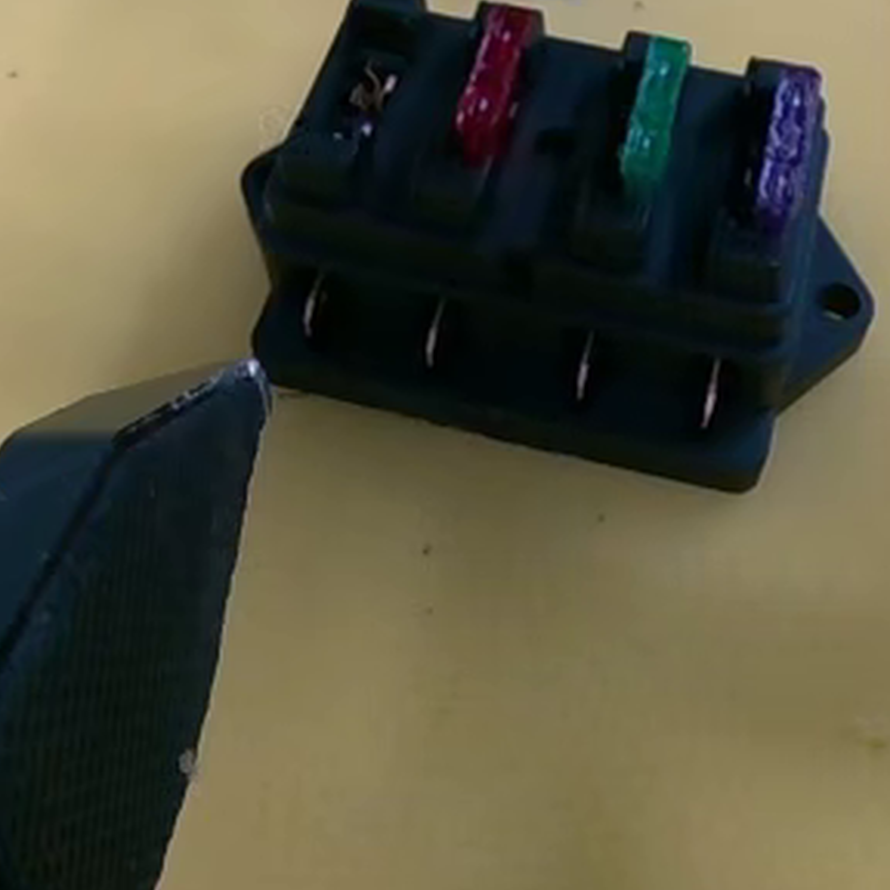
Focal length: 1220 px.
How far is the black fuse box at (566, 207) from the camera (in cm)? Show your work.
True span ≈ 4.6 cm
Opposite edges: (515, 440), (602, 47)
Span in the image = √((602 − 515)² + (440 − 47)²) = 403 px
Distance = focal length × true span ÷ span in the image = 1220 × 4.6 ÷ 403 = 13.9 cm
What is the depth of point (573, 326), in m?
0.130
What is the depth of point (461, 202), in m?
0.125
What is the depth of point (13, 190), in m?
0.162
